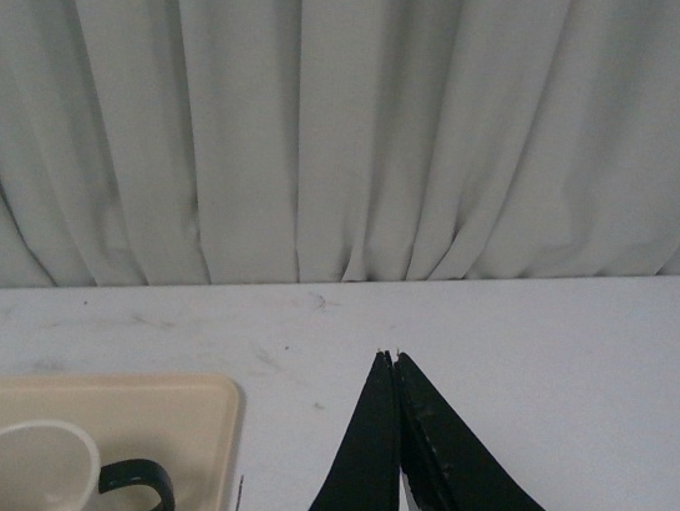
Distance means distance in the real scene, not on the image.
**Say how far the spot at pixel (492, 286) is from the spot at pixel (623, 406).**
0.189 m.

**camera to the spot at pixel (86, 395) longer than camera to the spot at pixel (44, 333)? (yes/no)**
No.

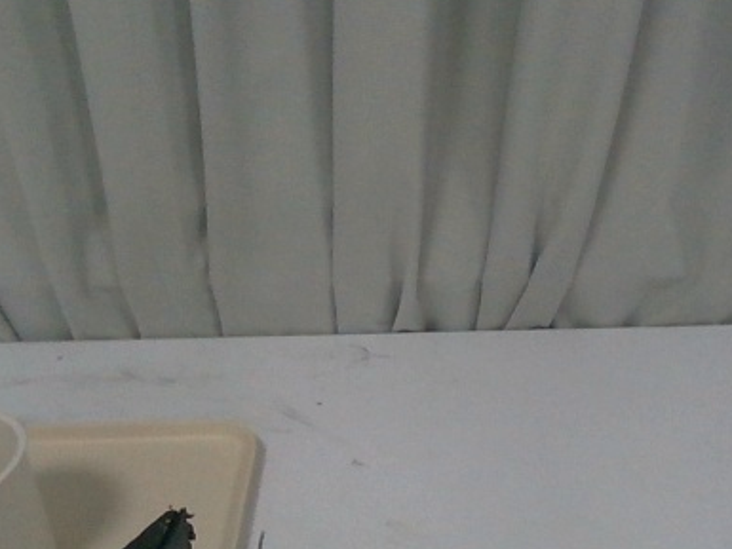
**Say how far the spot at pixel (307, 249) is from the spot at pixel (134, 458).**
0.210 m.

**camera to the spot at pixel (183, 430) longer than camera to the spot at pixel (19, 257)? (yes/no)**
No.

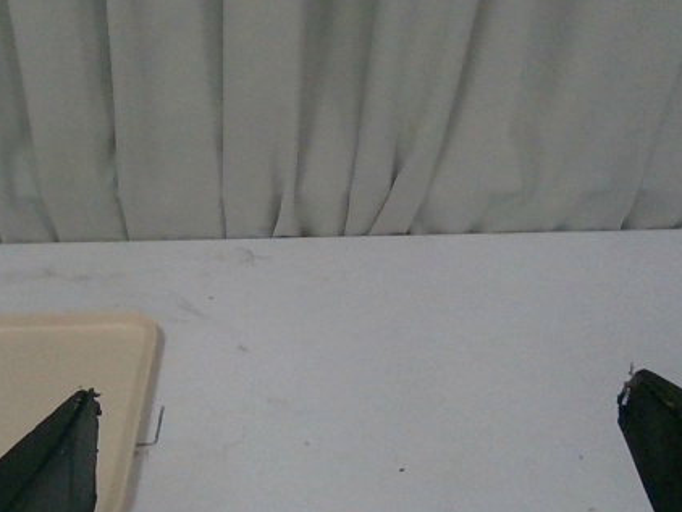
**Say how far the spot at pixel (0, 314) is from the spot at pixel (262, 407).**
0.257 m.

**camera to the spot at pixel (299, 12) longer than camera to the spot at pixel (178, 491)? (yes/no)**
Yes.

